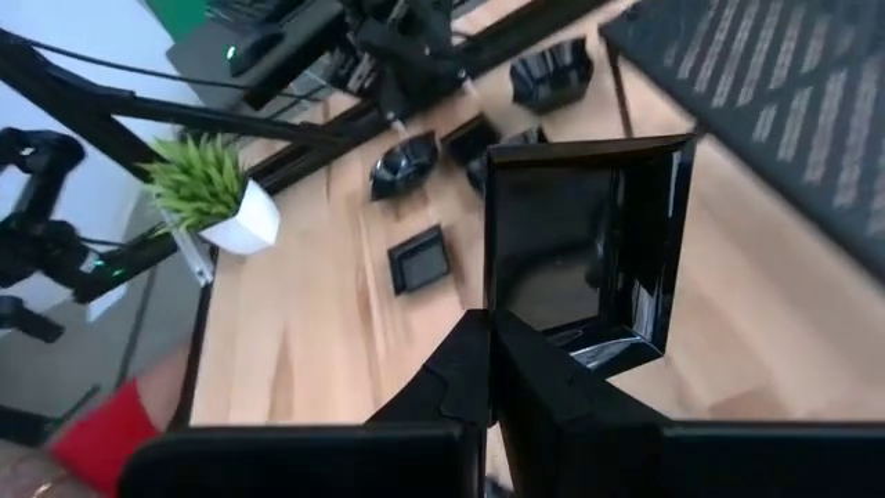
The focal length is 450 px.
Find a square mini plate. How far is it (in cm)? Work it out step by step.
Location: (419, 257)
Opposite edges: (391, 275), (444, 248)
Apparent span = sqrt((444 - 391)^2 + (275 - 248)^2) = 59 px
True span: about 5.8 cm
Distance = focal length * true span / apparent span = 450 * 5.8 / 59 = 44.2 cm
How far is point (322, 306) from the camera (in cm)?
46.9
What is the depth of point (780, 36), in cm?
22.3
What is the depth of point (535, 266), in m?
0.12
